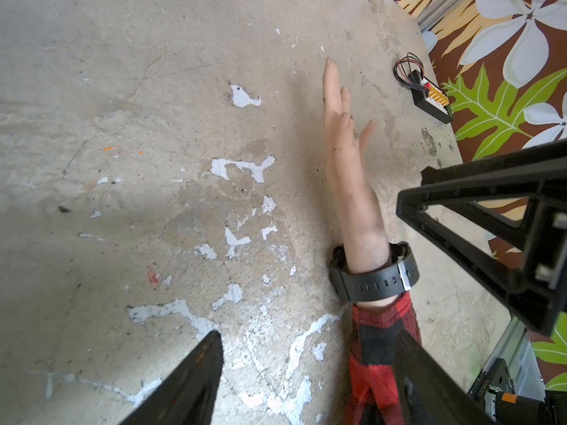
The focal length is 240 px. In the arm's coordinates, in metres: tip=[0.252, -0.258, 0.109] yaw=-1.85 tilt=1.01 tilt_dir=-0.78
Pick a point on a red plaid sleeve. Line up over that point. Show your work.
Red plaid sleeve: pixel (374, 406)
Where the gripper would land: (225, 328)
Offset right in the image ≈ 0.122 m
Offset up in the image ≈ -0.060 m
Image right, in the arm's axes = (cos(yaw), sin(yaw)) = (cos(-1.85), sin(-1.85)) = (-0.276, -0.961)
Image up, in the arm's axes = (-sin(yaw), cos(yaw)) = (0.961, -0.276)
Move = offset right × image right + offset up × image up = 0.122 × (-0.276, -0.961) + (-0.060) × (0.961, -0.276) = (-0.091, -0.101) m
Target = tip + move = (0.252, -0.258) + (-0.091, -0.101) = (0.161, -0.359) m
Length of the move = √((-0.091)² + (-0.101)²) = 0.136 m
Lined up before the move (within 0.02 m)? 0.136 ≥ 0.02, so no
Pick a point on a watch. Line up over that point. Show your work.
Watch: pixel (376, 285)
Where the gripper would land: (225, 328)
Offset right in the image ≈ 0.101 m
Offset up in the image ≈ 0.028 m
Image right, in the arm's axes = (cos(yaw), sin(yaw)) = (cos(-1.85), sin(-1.85)) = (-0.276, -0.961)
Image up, in the arm's axes = (-sin(yaw), cos(yaw)) = (0.961, -0.276)
Move = offset right × image right + offset up × image up = 0.101 × (-0.276, -0.961) + 0.028 × (0.961, -0.276) = (-0.001, -0.105) m
Target = tip + move = (0.252, -0.258) + (-0.001, -0.105) = (0.251, -0.363) m
Length of the move = √((-0.001)² + (-0.105)²) = 0.105 m
Lined up before the move (within 0.02 m)? 0.105 ≥ 0.02, so no
